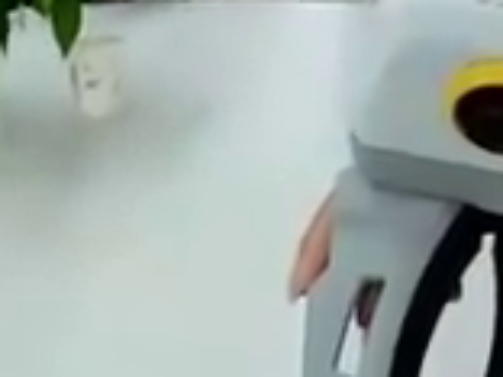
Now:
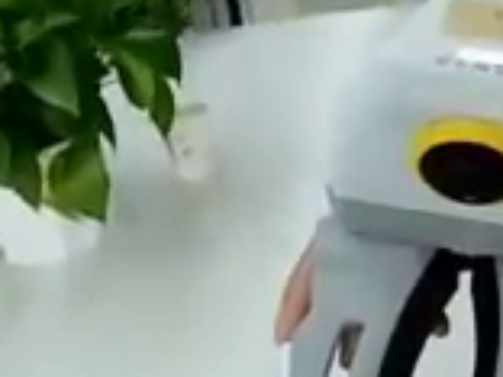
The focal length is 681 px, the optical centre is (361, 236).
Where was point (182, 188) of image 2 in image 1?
[81, 121]
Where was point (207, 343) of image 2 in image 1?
[50, 261]
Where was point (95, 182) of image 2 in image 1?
out of view
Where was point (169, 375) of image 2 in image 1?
out of view
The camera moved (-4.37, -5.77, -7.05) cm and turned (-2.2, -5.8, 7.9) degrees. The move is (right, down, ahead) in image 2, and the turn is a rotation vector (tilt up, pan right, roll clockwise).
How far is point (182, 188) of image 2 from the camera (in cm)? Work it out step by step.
Same point in image 1: (81, 121)
Lens distortion: too large to triangulate
Depth ≈ 79.9 cm
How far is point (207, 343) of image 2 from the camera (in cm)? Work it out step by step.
Same point in image 1: (50, 261)
Lens distortion: too large to triangulate
Depth ≈ 51.7 cm
